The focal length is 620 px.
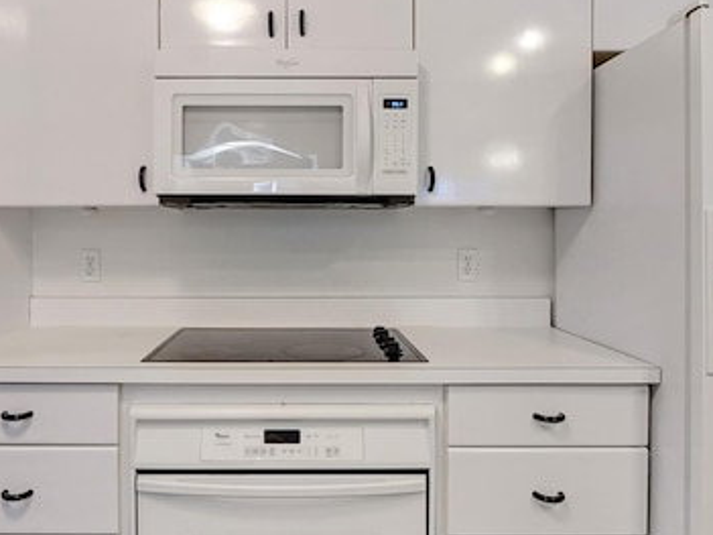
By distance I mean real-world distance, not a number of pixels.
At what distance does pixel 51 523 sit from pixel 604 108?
1847mm

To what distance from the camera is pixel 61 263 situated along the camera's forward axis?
81.9 inches

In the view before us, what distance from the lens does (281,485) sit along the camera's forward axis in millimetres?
1484

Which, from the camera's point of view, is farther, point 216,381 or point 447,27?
point 447,27

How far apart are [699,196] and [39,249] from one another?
77.2 inches

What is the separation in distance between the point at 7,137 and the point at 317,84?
0.94 meters

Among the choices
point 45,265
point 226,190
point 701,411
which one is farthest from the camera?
point 45,265

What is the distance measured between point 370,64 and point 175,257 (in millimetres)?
944

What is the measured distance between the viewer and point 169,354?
64.1 inches

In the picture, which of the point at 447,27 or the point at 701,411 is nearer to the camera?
the point at 701,411

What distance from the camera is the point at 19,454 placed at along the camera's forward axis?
1462mm

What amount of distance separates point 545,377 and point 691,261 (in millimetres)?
412

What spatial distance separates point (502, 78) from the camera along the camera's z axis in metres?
1.87

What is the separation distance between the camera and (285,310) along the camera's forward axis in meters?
2.13

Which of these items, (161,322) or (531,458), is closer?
(531,458)

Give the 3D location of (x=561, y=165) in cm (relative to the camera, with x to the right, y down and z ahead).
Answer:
(60, -30, 188)

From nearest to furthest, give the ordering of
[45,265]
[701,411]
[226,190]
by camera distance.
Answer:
1. [701,411]
2. [226,190]
3. [45,265]

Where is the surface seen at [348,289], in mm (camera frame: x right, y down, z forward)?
(-33, 78, 2146)

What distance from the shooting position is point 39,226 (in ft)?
6.80

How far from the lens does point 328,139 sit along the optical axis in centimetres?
172

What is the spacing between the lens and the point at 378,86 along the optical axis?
66.7 inches

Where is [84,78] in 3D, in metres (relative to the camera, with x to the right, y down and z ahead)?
(-0.81, -0.56, 1.79)

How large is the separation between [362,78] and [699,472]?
124 centimetres
